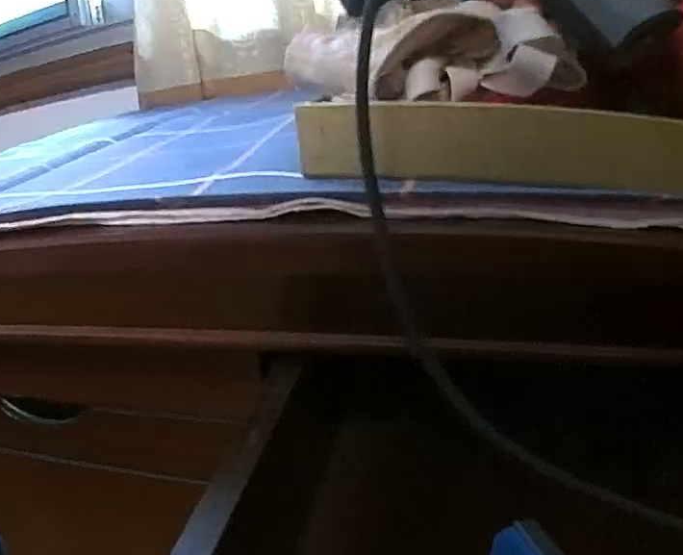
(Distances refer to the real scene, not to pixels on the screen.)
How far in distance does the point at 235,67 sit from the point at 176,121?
0.280 metres

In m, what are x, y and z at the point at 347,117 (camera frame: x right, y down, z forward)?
(0.004, -0.064, 0.229)

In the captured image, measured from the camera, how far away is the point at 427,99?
239 mm

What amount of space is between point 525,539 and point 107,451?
0.280 m

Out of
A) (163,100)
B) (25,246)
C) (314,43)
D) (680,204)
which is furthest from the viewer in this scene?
(163,100)

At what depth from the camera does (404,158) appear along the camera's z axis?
22.9cm

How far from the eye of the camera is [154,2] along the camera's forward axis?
0.711 metres

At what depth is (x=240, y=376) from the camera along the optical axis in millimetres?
271

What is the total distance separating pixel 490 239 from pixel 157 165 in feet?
0.664

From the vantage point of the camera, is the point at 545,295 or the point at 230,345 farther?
the point at 230,345

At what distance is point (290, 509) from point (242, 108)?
1.393ft

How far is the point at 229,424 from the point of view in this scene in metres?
0.285

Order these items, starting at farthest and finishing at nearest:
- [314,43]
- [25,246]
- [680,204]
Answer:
[314,43]
[25,246]
[680,204]

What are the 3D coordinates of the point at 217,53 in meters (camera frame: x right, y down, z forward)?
(-0.156, -0.307, 0.745)

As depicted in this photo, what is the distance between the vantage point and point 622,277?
0.182 metres

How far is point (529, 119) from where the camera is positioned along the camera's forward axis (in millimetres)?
207

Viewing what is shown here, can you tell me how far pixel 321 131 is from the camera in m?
0.236

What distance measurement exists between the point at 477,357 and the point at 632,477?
0.143 metres

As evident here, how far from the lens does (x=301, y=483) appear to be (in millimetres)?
248

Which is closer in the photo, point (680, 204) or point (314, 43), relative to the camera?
point (680, 204)

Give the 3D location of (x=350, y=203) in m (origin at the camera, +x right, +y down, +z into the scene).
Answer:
(0.003, -0.025, 0.198)

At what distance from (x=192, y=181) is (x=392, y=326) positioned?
0.117m
